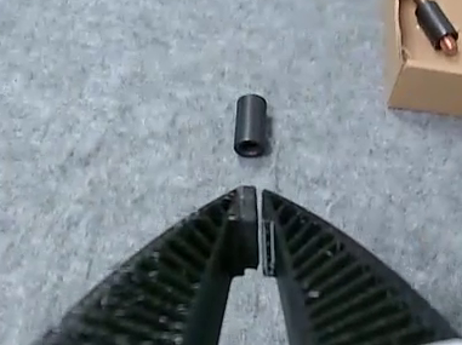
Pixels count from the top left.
From this photo, how wide is the sleeve?
A) 63 mm
B) 35 mm
C) 19 mm
D) 115 mm
C) 19 mm
What's the physical length of the sleeve?
A) 7 mm
B) 13 mm
C) 22 mm
D) 37 mm
D) 37 mm
Find the depth of the sleeve.
A) 119 mm
B) 511 mm
C) 314 mm
D) 194 mm
C) 314 mm
